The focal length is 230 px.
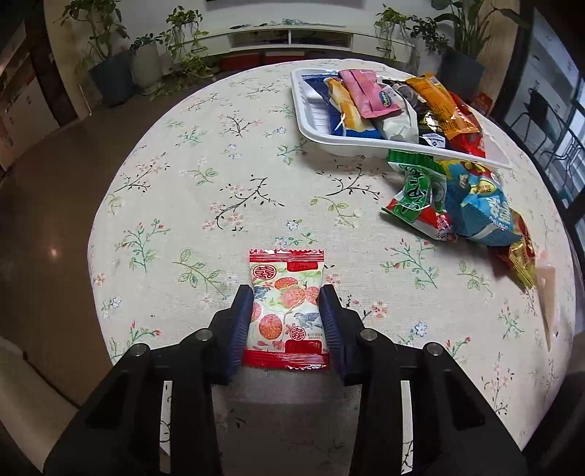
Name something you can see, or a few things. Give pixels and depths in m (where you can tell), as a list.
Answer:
- green packet [417,194]: 0.144 m
- white tray [311,124]
- blue bag [478,212]: 0.106 m
- flowered tablecloth [204,190]: 0.171 m
- red-and-white fruit-print snack packet [286,309]: 0.116 m

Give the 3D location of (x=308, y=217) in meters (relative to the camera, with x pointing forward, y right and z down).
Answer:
(0.157, 0.016, -0.012)

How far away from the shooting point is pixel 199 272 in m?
0.135

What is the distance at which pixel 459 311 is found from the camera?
115 millimetres

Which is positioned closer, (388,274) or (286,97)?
(388,274)

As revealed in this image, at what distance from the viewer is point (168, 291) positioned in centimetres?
12.7

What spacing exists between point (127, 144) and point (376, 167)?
151.7 centimetres

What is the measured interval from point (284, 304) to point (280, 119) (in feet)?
0.652

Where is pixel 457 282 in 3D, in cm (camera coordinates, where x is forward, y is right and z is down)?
(12.6, 12.5, 3.4)

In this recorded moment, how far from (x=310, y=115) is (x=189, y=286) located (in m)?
0.190

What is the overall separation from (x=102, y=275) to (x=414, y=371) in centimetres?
20.3

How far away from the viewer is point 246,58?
59.04 inches

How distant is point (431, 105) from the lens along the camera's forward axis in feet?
0.629

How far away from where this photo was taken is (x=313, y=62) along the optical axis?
0.372 metres

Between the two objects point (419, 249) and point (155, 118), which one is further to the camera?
point (155, 118)

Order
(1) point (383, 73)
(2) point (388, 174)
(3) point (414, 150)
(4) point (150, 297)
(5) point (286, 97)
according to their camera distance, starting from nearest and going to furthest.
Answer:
(4) point (150, 297), (3) point (414, 150), (2) point (388, 174), (5) point (286, 97), (1) point (383, 73)

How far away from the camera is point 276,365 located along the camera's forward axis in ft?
0.334

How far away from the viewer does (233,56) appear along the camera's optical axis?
4.810 ft
